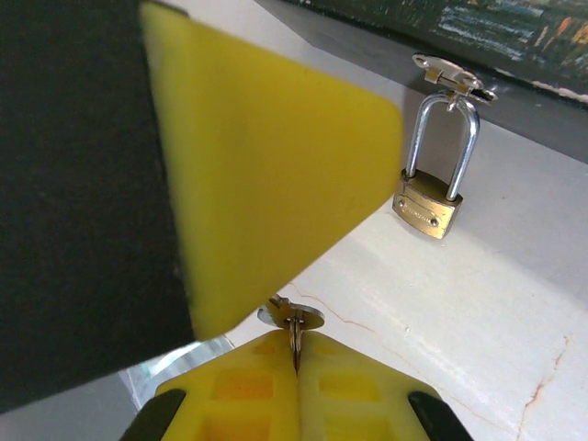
Q1. Please estimate how far the table at 514,313 lies from the key at 293,320.
Options: 4.9in | 9.6in | 18.7in | 2.5in
A1. 4.9in

Q2. From the viewpoint of this shot, is the hasp at 450,78 under 5.9in away?
Options: No | Yes
A2. Yes

Q3. The padlock at 428,209 or the key at 293,320: which one is farther away from the camera?
Options: the key | the padlock
A3. the padlock

